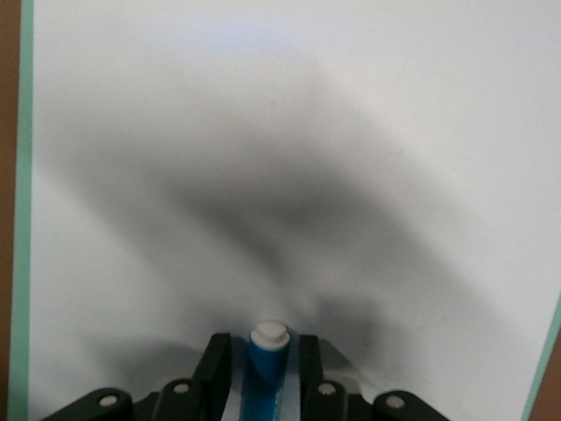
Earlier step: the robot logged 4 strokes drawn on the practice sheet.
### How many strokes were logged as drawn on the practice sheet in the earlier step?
4 strokes

### The point at (280,187) — depth? Use meters. No need to be exact.
Looks like 0.15 metres.

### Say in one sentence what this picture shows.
A gripper with black jaws holds a blue, marker-like object with a white end over a blank white surface.

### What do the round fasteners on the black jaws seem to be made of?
Metal

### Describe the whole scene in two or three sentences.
A blank white sheet or board fills most of the view, with green strips along its left and right edges and brown areas beyond them. At the bottom, two black jaws hold a blue cylinder with a white end. Soft, blurry grey shadows spread across the white surface.

### Along the viewing direction, how far away is the blue marker seen at (264,389)? Use meters. No need to be exact.
Approximately 0.15 metres.

